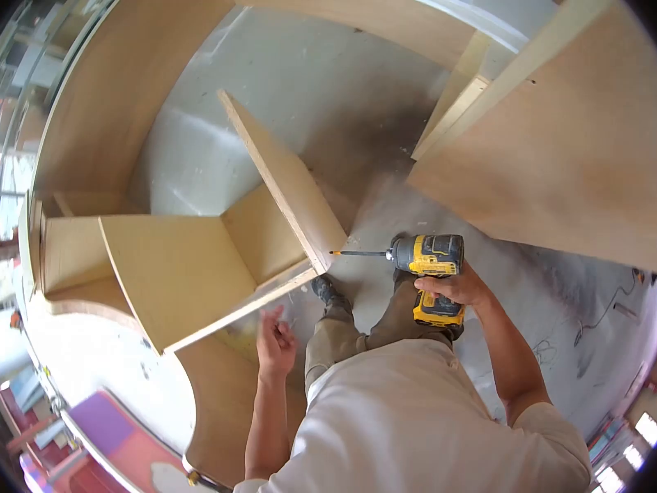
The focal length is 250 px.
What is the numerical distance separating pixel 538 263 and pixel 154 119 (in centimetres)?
286.8

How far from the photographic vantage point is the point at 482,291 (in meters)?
0.36

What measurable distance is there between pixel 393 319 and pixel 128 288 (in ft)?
2.54

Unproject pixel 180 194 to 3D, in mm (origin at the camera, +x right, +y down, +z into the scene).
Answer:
(-964, -337, 1419)

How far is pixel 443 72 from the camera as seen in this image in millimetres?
1205

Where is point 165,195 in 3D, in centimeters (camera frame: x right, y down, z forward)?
(-110.6, -34.5, 143.1)

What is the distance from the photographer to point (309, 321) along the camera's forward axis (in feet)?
4.40

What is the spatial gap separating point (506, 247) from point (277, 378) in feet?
4.58

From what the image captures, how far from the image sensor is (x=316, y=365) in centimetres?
59.7

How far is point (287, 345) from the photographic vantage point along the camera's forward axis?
0.49 meters

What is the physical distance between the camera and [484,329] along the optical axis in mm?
365

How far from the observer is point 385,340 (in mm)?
555

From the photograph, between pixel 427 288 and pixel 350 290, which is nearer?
pixel 427 288

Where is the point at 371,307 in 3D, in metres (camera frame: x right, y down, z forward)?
(0.249, 0.346, 1.403)

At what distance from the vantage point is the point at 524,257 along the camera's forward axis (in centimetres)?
122.5

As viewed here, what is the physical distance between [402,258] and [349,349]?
0.31 m

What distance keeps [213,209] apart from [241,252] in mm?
377

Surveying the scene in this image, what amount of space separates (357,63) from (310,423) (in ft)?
5.38

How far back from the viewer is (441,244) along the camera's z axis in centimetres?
34.5
